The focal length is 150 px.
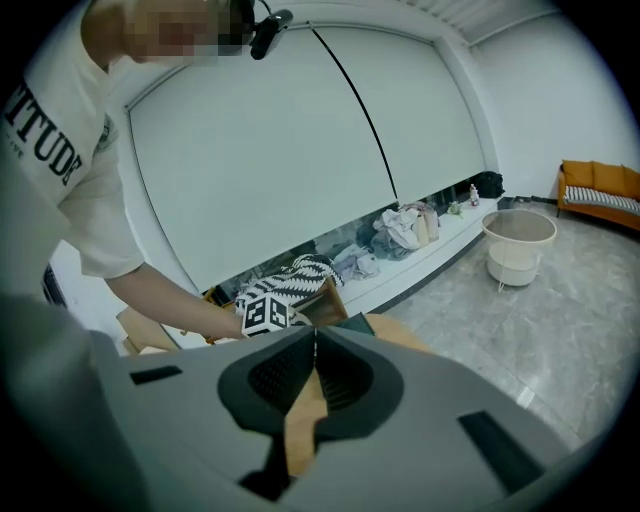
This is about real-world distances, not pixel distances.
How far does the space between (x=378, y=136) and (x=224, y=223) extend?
1.28 m

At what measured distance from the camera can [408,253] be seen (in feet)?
3.37

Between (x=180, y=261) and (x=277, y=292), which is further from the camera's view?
(x=180, y=261)

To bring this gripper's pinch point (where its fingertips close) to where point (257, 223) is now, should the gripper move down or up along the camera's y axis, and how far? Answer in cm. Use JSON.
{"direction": "up", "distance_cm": 25.4}

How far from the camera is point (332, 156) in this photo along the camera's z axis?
935 mm

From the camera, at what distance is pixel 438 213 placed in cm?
143.3

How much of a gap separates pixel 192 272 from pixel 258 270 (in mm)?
641

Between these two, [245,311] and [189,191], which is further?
[189,191]

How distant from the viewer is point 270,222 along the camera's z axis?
98.1 centimetres

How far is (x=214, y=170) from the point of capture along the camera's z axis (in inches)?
31.86

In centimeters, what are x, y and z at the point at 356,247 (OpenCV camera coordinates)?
(32.1, -5.2, 126.6)

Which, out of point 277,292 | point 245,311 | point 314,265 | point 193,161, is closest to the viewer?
point 245,311

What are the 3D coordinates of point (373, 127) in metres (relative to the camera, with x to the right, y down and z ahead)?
(0.415, -0.953, 0.919)

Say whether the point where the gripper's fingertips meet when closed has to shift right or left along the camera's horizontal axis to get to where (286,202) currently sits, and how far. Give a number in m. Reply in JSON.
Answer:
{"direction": "left", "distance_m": 0.203}

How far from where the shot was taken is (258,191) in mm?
910

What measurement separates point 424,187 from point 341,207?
82.8cm

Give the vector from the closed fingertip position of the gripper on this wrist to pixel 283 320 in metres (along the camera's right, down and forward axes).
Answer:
(-0.060, 0.075, 0.168)

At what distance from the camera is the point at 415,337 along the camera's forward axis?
466mm

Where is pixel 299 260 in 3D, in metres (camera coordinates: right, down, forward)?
(-0.100, 0.036, 0.795)

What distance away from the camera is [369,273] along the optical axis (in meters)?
1.00

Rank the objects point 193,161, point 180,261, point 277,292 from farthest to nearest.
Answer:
point 180,261 → point 193,161 → point 277,292

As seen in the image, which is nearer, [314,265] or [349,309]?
[314,265]

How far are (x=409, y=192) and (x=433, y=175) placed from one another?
0.36 meters

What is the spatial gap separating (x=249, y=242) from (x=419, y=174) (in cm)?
148.2

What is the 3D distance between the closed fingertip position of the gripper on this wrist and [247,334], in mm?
211

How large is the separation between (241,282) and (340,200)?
50.00 inches

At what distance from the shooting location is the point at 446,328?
78.3 cm
